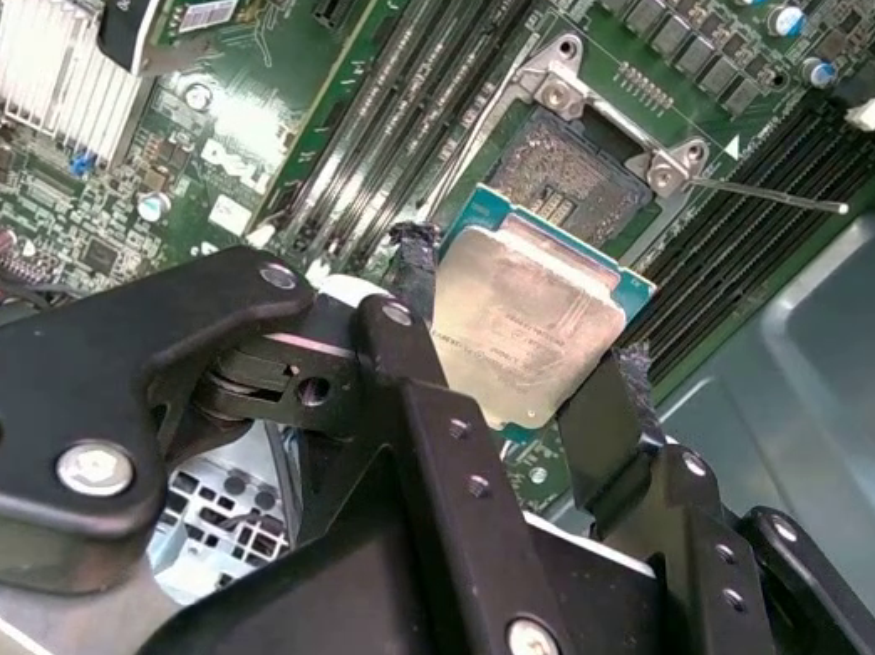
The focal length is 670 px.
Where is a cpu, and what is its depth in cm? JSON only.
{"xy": [533, 335], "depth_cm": 14.6}
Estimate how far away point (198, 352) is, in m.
0.08
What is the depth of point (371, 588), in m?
0.07
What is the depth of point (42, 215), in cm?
25.0
